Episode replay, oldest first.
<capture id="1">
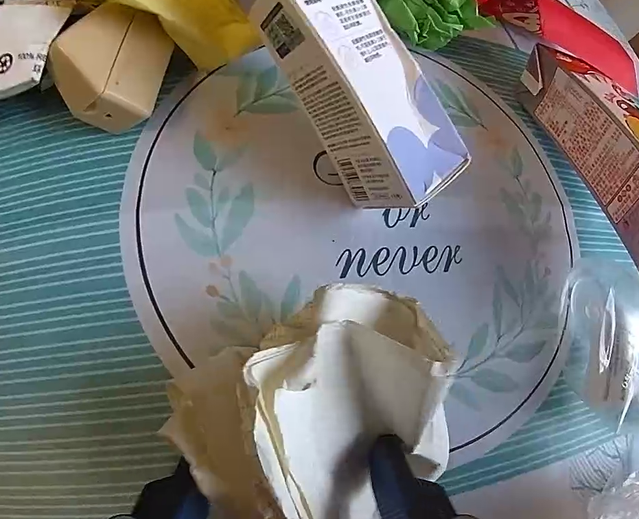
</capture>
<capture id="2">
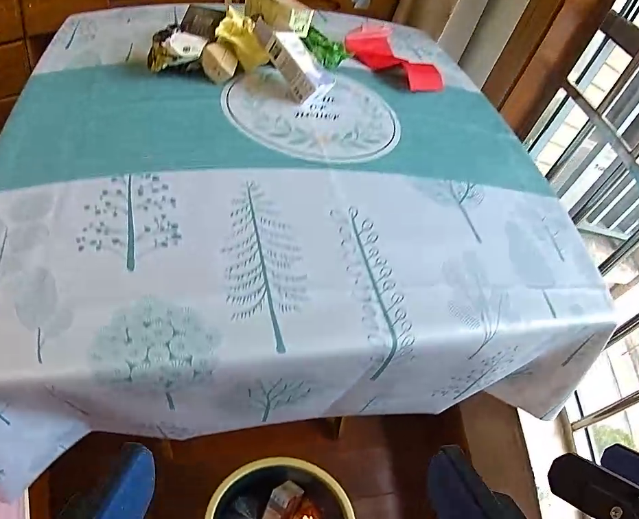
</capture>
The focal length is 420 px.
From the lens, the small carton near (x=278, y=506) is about 0.656 meters away.
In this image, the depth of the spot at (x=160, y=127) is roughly 0.401 meters.
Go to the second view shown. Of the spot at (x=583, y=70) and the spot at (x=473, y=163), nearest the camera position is the spot at (x=473, y=163).
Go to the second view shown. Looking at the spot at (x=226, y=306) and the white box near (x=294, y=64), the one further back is the white box near (x=294, y=64).
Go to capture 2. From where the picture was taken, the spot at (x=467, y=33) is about 0.830 meters away.
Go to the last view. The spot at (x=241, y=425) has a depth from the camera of 0.382 meters.
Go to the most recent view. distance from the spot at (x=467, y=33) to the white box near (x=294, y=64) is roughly 0.612 meters
